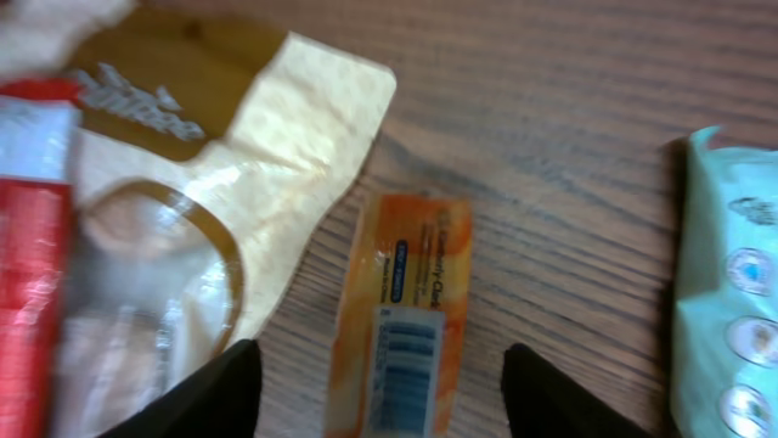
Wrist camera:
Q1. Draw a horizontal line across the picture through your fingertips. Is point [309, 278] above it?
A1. Yes

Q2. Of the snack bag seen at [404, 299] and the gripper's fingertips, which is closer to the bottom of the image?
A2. The gripper's fingertips

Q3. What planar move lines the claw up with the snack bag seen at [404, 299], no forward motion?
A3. Right: 0.4 cm / up: 1.8 cm

